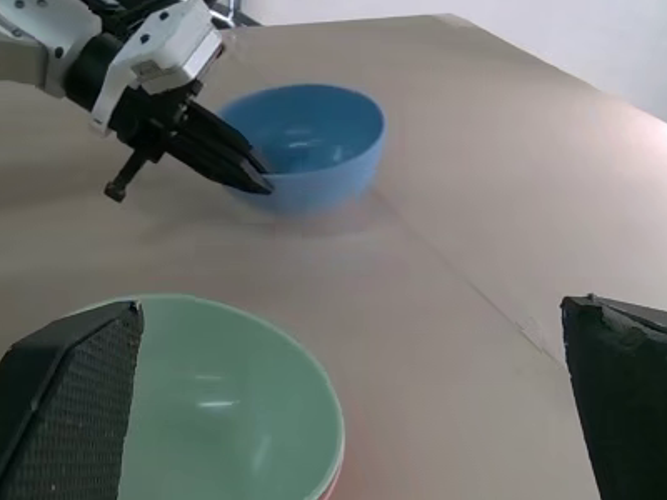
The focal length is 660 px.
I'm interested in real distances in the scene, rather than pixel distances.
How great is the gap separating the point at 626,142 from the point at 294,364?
50.0cm

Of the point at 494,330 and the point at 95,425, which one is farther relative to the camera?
the point at 494,330

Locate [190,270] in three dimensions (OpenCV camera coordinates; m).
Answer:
(-0.092, 0.014, 0.419)

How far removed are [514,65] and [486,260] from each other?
0.415 metres

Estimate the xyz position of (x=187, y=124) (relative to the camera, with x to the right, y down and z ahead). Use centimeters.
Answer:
(-9.5, -8.2, 42.1)

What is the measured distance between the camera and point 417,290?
0.441m

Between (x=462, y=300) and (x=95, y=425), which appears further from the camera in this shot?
(x=462, y=300)

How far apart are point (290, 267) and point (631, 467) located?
0.363 m

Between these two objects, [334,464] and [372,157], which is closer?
[334,464]

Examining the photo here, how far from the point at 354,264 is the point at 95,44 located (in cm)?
21.7

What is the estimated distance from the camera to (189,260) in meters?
0.426

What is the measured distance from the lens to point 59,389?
0.227 feet

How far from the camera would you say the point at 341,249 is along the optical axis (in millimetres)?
463

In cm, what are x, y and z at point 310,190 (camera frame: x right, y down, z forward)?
(-1.7, -4.3, 47.7)

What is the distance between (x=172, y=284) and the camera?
1.330 ft

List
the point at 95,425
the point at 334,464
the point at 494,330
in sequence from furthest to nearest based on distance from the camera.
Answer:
the point at 494,330
the point at 334,464
the point at 95,425

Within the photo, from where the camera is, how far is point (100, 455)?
8.1 cm

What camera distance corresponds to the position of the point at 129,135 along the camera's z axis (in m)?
0.405

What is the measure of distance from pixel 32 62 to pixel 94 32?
0.134ft

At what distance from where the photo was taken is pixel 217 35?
0.380m

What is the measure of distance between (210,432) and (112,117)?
0.660 feet

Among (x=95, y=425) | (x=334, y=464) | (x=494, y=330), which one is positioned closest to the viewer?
(x=95, y=425)

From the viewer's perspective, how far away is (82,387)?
0.249 ft
